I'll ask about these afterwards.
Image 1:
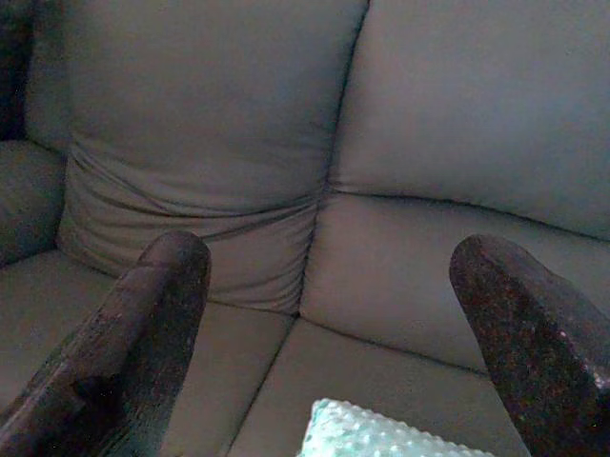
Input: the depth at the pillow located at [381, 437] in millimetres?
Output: Maybe 428 millimeters.
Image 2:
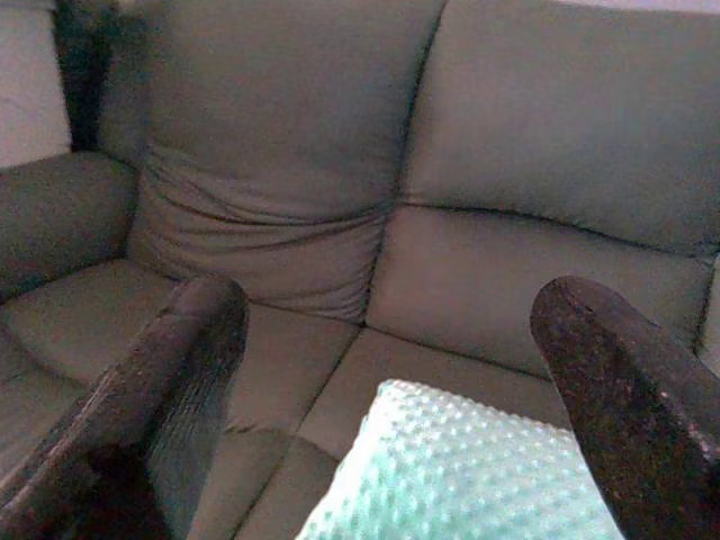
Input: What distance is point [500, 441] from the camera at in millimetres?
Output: Approximately 502 millimeters.
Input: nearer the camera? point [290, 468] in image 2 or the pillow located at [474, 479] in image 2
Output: That's the pillow located at [474, 479] in image 2.
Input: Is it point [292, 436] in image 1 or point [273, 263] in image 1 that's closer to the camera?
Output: Should be point [292, 436] in image 1.
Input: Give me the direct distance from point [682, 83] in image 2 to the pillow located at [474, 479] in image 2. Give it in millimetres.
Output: Somewhere around 617 millimeters.
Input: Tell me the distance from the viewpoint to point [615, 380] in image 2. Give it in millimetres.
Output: About 74 millimeters from the camera.
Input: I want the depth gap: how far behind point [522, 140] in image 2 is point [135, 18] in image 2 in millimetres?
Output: Something like 204 millimeters.
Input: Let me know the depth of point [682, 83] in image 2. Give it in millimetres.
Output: 649 millimeters or so.
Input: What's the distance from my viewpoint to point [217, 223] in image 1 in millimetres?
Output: Maybe 689 millimeters.
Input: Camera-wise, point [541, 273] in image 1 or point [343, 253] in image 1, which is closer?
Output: Going with point [541, 273] in image 1.
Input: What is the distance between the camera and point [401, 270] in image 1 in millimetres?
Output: 642 millimeters.
